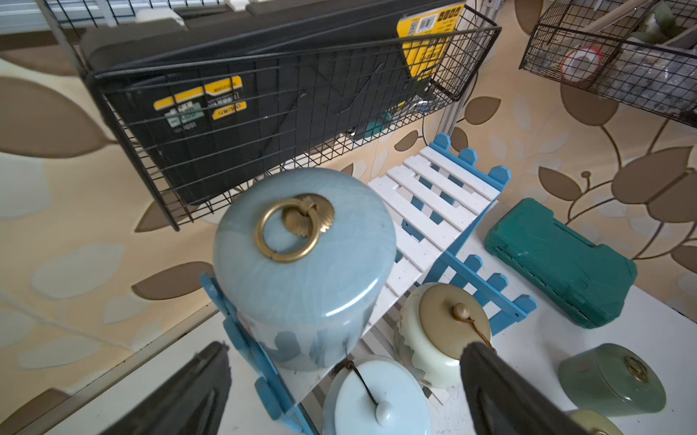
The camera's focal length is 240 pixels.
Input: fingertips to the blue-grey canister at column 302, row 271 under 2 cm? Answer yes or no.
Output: No.
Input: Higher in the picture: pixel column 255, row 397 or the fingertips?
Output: The fingertips.
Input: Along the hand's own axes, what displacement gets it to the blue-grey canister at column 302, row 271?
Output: Left 1.7 cm, then up 3.1 cm, then forward 0.8 cm.
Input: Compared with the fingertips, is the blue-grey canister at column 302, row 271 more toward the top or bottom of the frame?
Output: Top.
